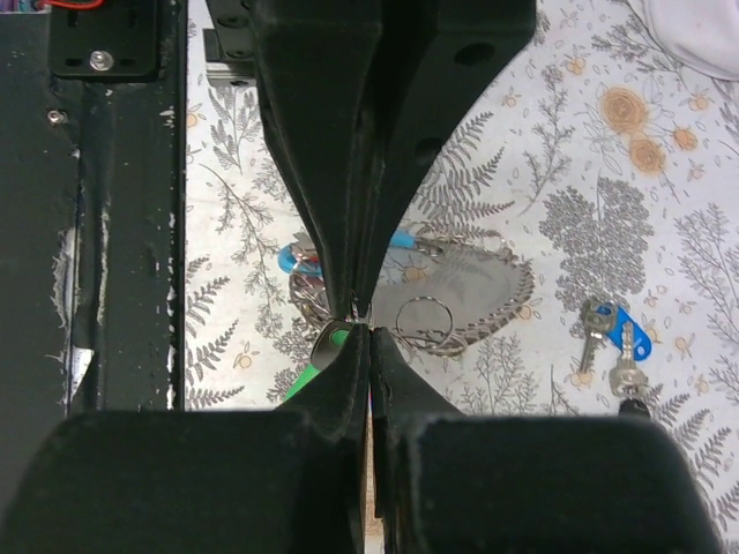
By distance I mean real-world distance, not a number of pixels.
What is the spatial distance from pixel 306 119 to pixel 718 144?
0.397m

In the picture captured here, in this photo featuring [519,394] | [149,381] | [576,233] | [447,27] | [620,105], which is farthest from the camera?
[620,105]

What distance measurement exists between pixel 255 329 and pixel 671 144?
346mm

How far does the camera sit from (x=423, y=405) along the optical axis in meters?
0.084

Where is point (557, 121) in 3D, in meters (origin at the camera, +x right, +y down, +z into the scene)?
(0.141, -0.123, 0.345)

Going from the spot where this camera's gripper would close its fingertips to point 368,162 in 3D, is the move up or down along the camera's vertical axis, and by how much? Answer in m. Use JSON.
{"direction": "up", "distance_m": 0.051}

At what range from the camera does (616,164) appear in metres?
0.344

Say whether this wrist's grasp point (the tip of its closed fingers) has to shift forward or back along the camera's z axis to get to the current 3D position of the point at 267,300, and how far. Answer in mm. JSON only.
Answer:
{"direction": "forward", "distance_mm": 149}

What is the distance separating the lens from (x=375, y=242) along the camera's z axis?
142mm

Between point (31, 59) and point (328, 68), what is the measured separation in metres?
0.338

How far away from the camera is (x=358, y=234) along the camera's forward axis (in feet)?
0.461

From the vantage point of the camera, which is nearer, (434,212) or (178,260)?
(178,260)

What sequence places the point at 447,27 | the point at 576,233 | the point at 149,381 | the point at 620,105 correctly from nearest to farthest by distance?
the point at 447,27 < the point at 149,381 < the point at 576,233 < the point at 620,105

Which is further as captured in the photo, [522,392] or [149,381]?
[522,392]

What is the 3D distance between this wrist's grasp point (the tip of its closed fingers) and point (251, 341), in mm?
164

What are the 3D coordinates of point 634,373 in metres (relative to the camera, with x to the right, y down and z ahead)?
(0.182, 0.064, 0.312)

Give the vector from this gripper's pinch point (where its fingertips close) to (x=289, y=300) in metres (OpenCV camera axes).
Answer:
(-0.055, -0.006, 0.150)

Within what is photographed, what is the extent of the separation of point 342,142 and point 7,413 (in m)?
0.287

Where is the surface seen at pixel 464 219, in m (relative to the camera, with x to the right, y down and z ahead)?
(0.065, -0.044, 0.322)

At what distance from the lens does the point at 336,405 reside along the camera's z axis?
83 millimetres

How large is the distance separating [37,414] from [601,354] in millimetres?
365

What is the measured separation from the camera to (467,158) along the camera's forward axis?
331 mm

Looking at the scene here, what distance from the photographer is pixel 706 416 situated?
0.315 m

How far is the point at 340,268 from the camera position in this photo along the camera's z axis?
0.478 ft

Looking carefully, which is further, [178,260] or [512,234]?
[512,234]

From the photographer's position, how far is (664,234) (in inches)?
13.27

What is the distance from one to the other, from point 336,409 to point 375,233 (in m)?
0.070
